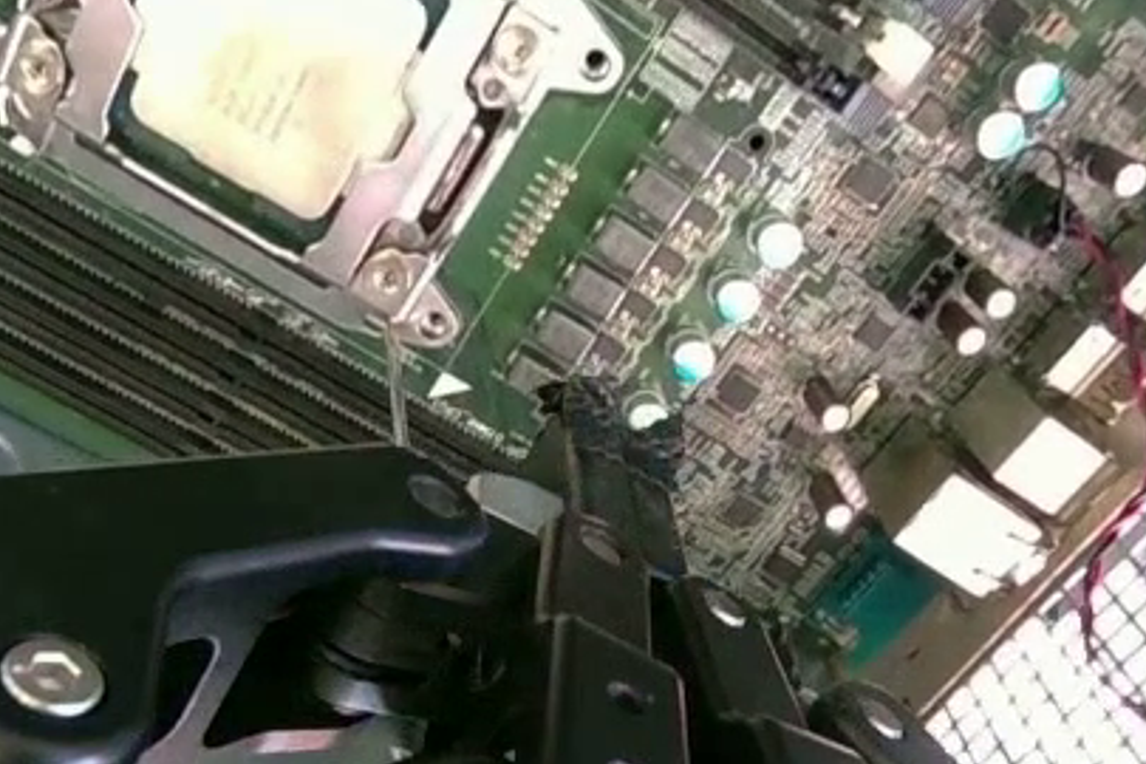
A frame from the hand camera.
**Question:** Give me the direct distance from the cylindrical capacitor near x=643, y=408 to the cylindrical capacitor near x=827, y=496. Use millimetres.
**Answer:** 42 mm

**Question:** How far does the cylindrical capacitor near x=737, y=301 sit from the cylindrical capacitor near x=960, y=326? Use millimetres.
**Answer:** 42 mm

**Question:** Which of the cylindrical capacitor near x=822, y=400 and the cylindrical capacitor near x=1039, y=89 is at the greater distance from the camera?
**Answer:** the cylindrical capacitor near x=822, y=400

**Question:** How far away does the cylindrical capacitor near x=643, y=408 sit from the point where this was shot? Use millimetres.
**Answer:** 219 mm

